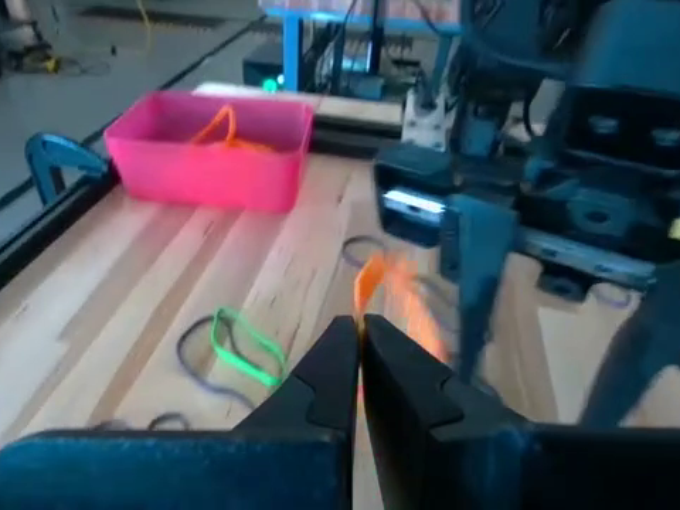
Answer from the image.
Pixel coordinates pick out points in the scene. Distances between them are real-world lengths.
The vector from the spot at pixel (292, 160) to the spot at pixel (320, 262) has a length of 10 cm.
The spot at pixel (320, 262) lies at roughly 39 cm from the camera.
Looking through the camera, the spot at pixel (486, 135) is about 50 cm away.
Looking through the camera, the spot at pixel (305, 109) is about 49 cm away.
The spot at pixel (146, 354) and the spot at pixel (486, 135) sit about 40 cm from each other.
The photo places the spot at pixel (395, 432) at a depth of 7 cm.
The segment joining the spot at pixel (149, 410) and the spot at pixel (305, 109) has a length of 34 cm.
